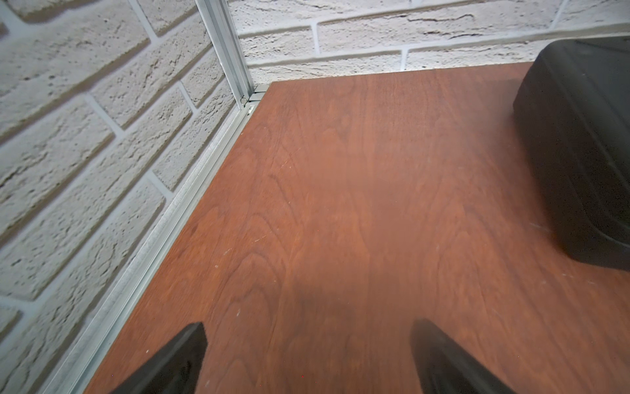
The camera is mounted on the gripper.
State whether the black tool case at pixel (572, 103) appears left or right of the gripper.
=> Right
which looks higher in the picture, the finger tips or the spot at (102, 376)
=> The finger tips
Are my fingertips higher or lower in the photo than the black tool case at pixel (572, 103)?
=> Lower
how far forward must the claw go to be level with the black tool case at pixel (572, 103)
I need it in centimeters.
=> 11.5 cm
